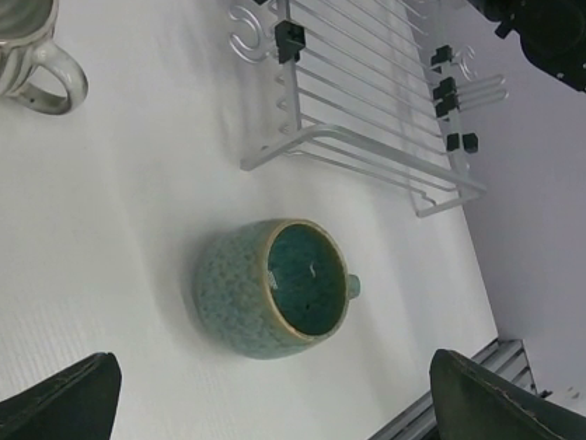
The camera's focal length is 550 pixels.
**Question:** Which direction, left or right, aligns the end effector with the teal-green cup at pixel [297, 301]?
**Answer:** right

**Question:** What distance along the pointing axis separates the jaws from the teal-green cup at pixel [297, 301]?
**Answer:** around 20.0 centimetres

